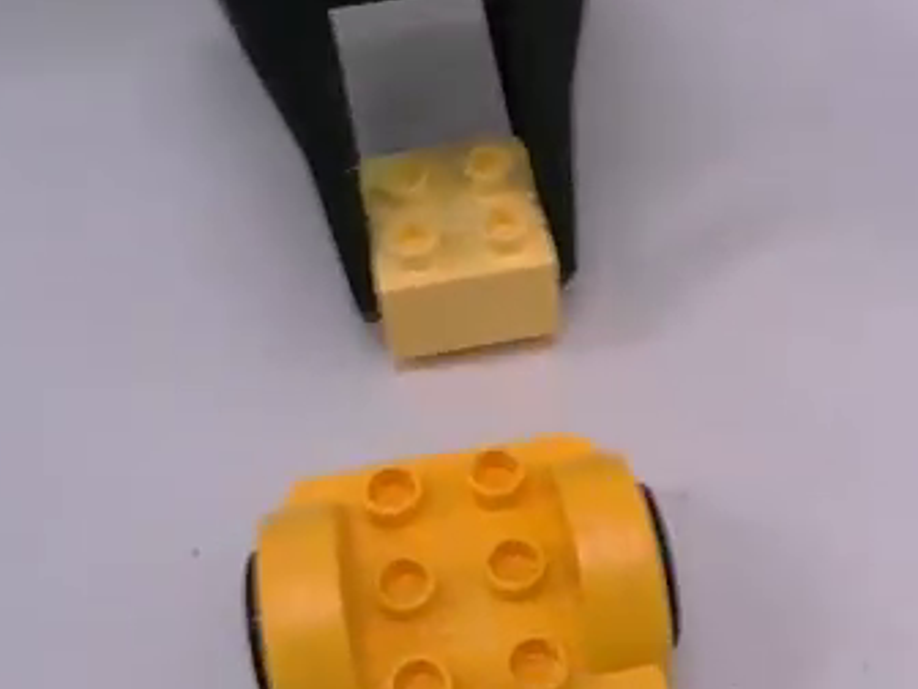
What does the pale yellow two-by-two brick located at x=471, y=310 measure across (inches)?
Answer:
About 1.3 in, judging by the image.
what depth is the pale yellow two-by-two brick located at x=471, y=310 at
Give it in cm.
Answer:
Its depth is about 19.7 cm.
